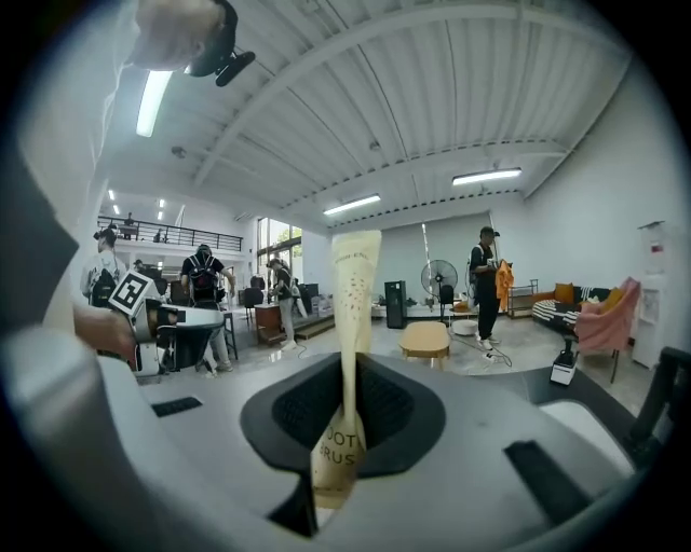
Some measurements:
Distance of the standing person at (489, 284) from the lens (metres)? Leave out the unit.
1.85
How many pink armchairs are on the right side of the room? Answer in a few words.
One pink armchair
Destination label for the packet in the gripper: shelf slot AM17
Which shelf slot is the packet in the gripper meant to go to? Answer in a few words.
Shelf slot AM17
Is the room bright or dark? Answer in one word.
Bright
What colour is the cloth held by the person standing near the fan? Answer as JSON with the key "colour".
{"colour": "orange"}
